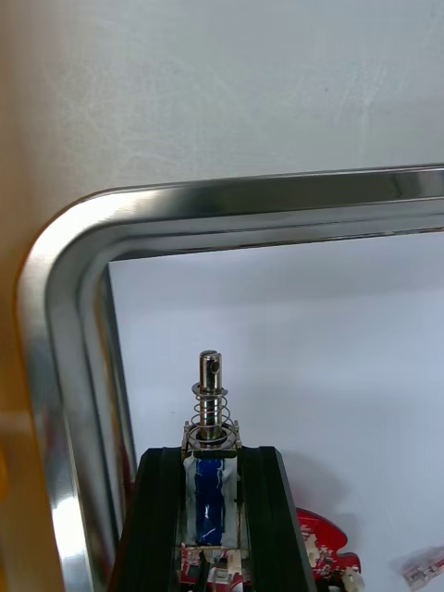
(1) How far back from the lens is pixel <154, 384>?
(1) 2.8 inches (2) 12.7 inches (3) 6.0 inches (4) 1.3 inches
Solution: (3) 6.0 inches
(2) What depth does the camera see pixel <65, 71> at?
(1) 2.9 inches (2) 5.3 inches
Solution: (2) 5.3 inches
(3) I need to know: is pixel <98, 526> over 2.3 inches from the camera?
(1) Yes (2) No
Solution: (1) Yes
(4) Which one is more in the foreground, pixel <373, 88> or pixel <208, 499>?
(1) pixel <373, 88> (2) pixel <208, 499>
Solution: (2) pixel <208, 499>
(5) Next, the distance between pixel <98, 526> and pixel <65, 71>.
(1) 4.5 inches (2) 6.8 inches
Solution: (2) 6.8 inches
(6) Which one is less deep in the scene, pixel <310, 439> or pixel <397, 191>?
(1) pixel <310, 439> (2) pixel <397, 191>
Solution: (2) pixel <397, 191>
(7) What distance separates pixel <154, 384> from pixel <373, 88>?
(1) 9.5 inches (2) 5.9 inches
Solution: (2) 5.9 inches
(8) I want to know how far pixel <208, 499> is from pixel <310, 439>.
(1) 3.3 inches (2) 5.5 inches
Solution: (1) 3.3 inches
